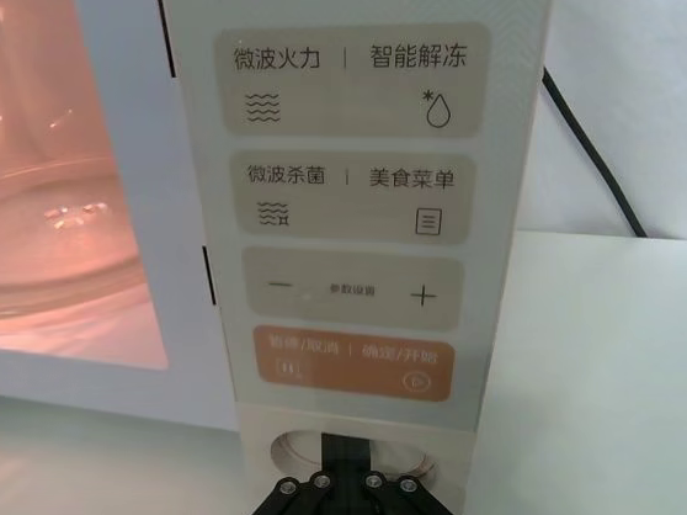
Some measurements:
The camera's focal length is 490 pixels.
What distance is the wide cream button from the camera at in mm?
Depth: 160 mm.

Estimate the camera's range to the orange key. Measure in mm.
144 mm.

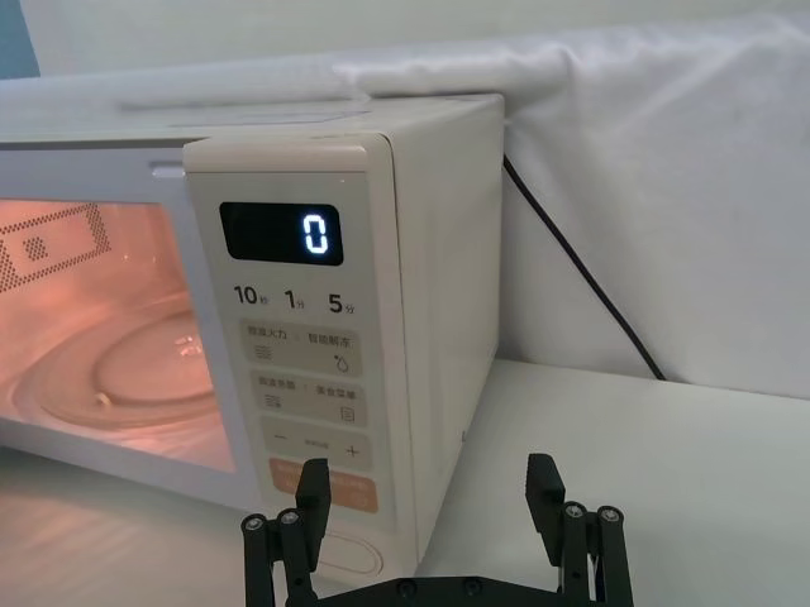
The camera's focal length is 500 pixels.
What distance is the button from the camera at in mm?
Depth: 261 mm.

Estimate the camera's range to the display. Measure in mm.
193 mm.

